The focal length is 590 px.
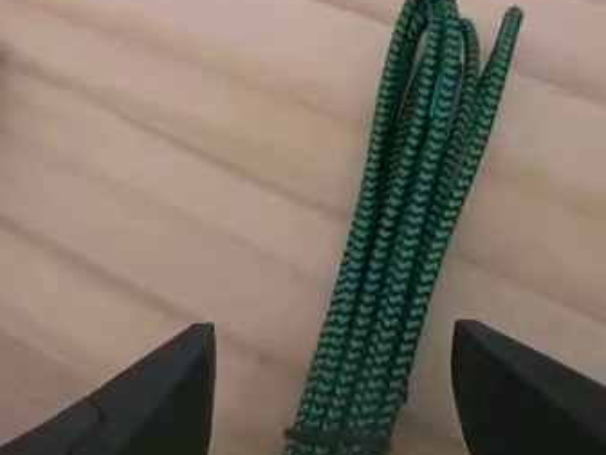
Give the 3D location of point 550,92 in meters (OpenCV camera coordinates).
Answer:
(0.061, -0.033, 0.147)

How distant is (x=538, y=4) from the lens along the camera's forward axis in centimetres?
15.7

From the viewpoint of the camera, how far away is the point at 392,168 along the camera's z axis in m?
0.133

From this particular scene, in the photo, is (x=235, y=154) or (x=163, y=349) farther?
(x=235, y=154)

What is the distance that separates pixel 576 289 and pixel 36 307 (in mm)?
125

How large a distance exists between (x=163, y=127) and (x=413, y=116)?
0.066 meters

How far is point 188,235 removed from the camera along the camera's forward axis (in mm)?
142

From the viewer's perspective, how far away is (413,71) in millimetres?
145

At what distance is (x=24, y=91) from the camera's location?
0.540ft

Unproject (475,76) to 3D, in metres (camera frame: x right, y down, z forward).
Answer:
(0.041, -0.036, 0.140)

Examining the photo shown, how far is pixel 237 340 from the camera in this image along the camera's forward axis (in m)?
0.131

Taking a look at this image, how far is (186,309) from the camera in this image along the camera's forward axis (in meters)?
0.135

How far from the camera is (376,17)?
6.35 inches

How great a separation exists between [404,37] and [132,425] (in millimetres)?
113

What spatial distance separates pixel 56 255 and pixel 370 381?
84mm

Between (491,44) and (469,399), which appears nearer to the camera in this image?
(469,399)

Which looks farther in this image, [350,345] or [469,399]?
[350,345]
